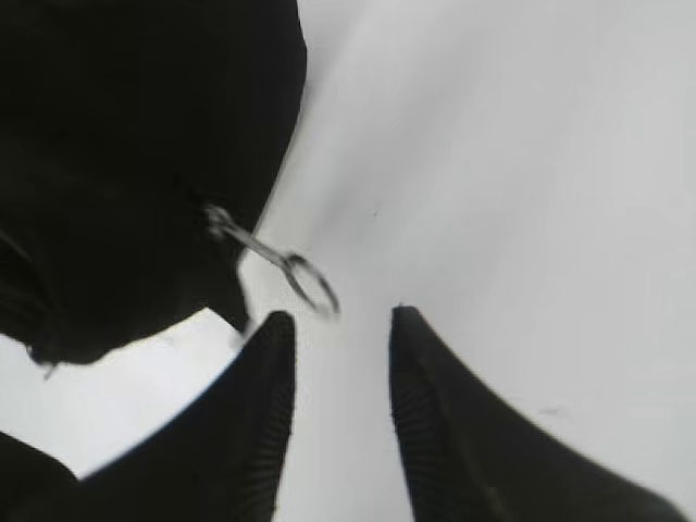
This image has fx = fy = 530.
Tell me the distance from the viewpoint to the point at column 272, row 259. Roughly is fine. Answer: ~0.31 m
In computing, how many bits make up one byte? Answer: Eight bits
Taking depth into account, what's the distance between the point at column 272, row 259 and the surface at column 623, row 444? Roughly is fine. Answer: ~0.25 m
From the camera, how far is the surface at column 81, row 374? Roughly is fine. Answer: ~0.30 m
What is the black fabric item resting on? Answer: It is resting on a plain white or light grey surface.
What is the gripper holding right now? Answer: Nothing, its fingers are open
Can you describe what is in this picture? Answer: Two dark gripper fingers point toward a silver loop, like a zipper pull, attached to a black fabric item that may be a bag, on a pale surface.
